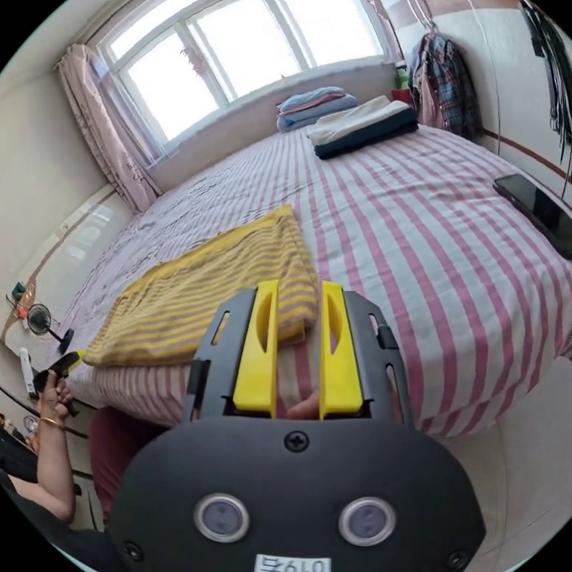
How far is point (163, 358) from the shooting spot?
14.22 inches

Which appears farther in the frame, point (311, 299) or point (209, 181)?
point (209, 181)

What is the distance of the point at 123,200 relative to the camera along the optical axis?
2438mm

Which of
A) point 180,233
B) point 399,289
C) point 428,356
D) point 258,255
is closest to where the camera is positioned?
point 428,356

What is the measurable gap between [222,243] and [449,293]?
60.2 cm

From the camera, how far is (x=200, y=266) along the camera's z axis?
60.0cm

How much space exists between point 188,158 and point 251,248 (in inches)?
115.02

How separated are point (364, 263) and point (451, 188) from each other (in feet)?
1.069

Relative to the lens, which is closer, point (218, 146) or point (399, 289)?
point (399, 289)

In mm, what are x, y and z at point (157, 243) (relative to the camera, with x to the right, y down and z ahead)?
(-825, -267, 1145)

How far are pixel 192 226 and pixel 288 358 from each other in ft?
3.098

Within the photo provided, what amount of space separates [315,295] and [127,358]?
490 mm

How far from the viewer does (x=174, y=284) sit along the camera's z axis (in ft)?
1.952

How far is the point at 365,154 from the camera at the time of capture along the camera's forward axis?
658 millimetres

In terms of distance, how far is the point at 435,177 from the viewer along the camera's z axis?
1.292 ft

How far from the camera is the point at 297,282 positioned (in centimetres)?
32.1

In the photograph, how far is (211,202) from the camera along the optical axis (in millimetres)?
1089

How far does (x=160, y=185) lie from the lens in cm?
267.3

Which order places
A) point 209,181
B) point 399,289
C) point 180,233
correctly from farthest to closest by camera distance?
point 209,181
point 180,233
point 399,289

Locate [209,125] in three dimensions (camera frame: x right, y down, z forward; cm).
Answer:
(-106.4, -214.1, 211.8)

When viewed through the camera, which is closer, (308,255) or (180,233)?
(308,255)

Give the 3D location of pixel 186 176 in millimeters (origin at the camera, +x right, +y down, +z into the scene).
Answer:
(-1519, -1633, 2617)

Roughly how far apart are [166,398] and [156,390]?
38mm
